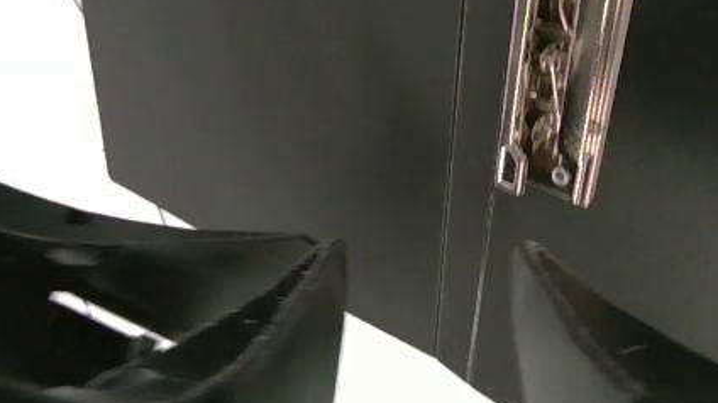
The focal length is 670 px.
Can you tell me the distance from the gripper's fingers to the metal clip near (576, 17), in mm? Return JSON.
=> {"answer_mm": 79}
